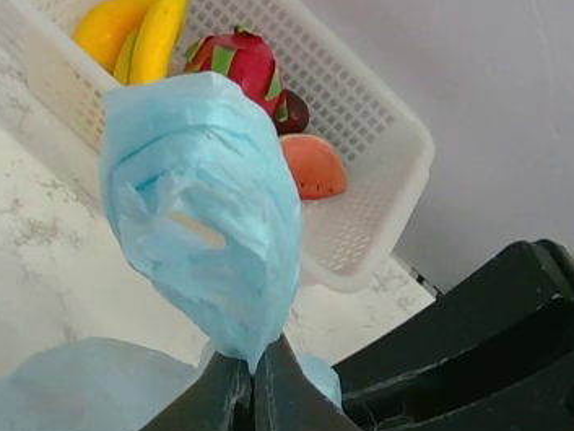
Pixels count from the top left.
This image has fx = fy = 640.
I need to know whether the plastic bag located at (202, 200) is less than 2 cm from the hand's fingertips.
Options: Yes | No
No
